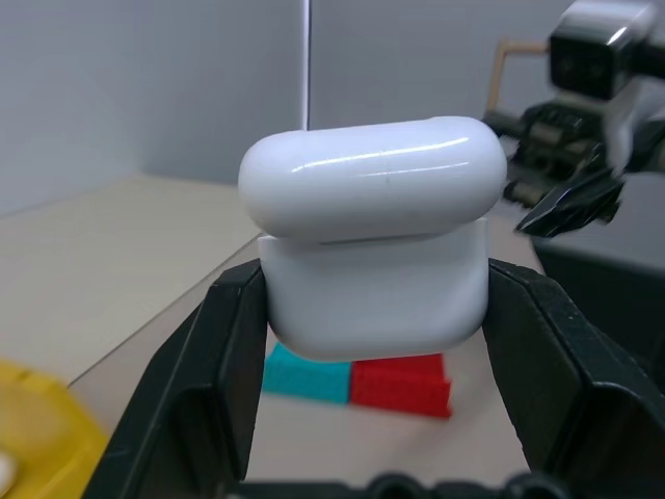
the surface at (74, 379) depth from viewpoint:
0.305 meters
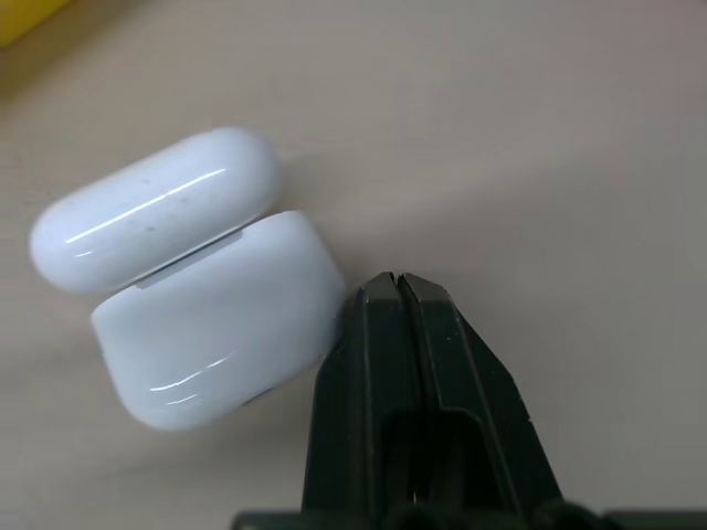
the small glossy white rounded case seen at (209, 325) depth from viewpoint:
0.086 meters
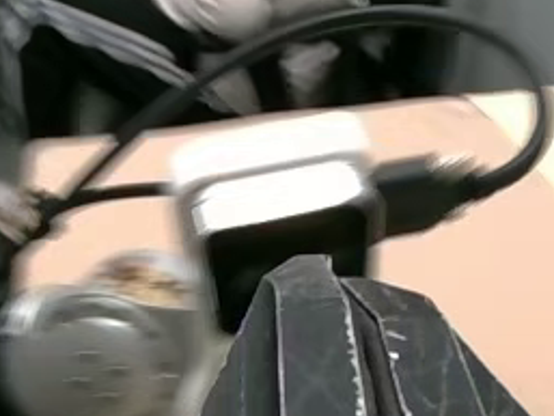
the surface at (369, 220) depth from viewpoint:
0.202 meters
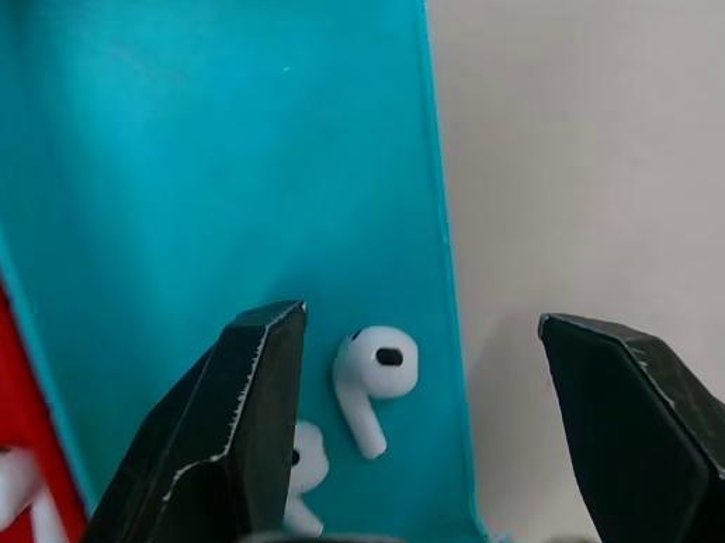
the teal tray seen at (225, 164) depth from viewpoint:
0.101 meters
